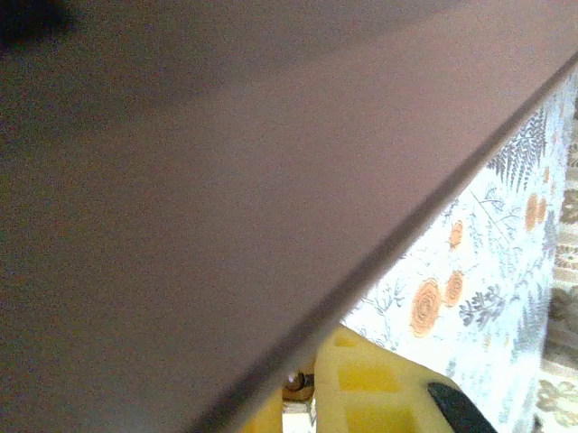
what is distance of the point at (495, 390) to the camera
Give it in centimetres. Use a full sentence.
The camera is separated from the point at (495, 390) by 34.2 cm.

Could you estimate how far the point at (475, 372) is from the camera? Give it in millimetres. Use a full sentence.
In camera coordinates, the point at (475, 372) has a depth of 295 mm.

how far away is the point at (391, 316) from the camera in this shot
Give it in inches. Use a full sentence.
The distance from the camera to the point at (391, 316) is 7.5 in.

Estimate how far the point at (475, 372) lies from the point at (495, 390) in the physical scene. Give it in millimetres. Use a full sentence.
The distance of the point at (495, 390) from the point at (475, 372) is about 75 mm.

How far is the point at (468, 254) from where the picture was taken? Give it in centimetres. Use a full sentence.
The point at (468, 254) appears at a camera distance of 25.5 cm.

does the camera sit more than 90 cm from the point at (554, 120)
No

